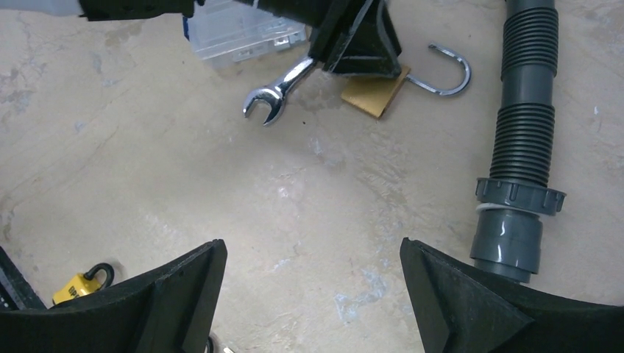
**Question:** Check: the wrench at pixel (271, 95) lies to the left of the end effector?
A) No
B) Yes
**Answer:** B)

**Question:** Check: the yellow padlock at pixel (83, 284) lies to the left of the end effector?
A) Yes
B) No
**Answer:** A)

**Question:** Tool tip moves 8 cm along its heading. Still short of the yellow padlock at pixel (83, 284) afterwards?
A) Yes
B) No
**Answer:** A)

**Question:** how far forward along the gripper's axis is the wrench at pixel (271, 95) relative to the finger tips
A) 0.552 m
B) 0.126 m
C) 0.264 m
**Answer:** C)

